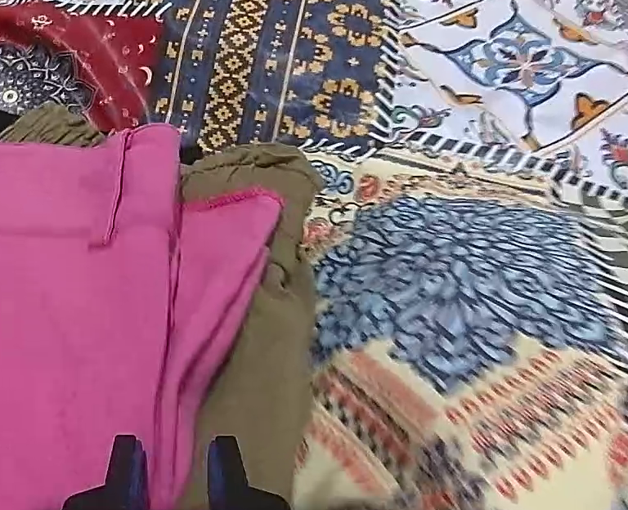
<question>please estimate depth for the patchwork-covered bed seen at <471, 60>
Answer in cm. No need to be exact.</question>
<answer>35 cm</answer>
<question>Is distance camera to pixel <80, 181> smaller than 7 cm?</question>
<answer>no</answer>
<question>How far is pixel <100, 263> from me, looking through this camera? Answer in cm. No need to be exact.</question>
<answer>14 cm</answer>
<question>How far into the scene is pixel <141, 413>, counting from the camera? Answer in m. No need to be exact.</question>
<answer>0.12 m</answer>
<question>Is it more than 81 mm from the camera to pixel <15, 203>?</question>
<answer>yes</answer>
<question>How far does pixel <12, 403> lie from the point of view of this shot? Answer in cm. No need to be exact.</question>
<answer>11 cm</answer>
